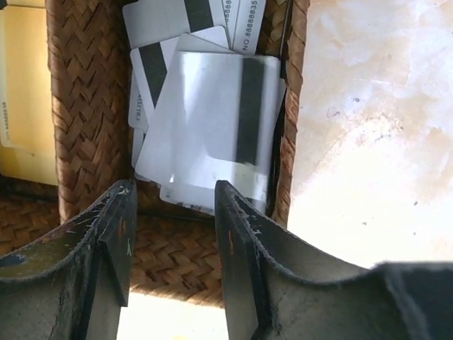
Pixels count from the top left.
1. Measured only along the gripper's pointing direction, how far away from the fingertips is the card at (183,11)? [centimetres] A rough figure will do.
about 9 cm
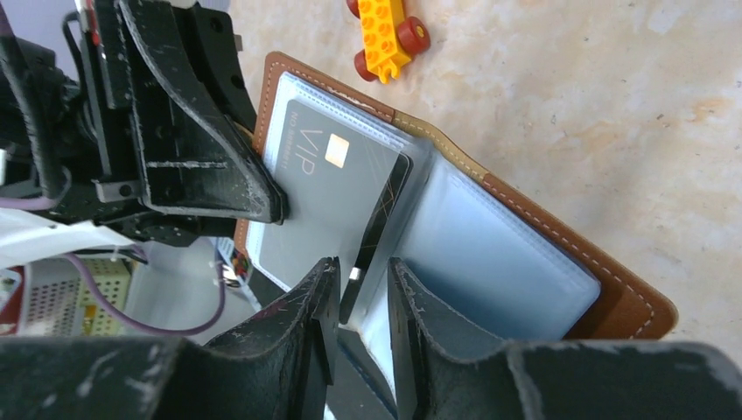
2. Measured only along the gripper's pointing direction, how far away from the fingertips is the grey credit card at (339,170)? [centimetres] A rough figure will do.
about 2 cm
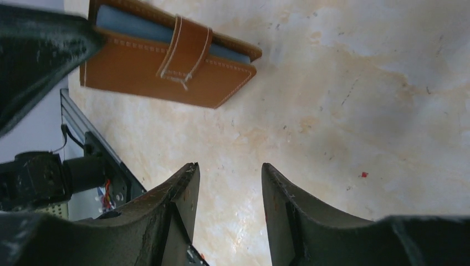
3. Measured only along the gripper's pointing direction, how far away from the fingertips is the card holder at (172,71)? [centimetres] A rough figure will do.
about 4 cm
